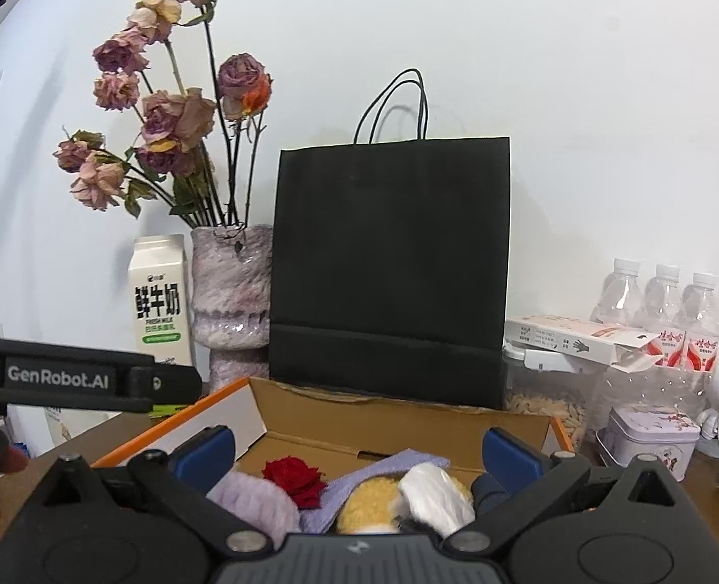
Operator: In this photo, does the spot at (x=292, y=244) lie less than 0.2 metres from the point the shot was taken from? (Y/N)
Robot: N
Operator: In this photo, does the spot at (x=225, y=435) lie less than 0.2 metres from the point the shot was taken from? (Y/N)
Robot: Y
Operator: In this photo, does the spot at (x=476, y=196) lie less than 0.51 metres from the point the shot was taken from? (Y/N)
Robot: Y
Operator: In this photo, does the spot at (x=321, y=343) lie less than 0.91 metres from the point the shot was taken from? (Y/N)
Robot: Y
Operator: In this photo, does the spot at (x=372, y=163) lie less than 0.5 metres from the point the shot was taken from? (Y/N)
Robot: Y
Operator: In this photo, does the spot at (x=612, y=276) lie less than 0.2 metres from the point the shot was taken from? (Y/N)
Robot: N
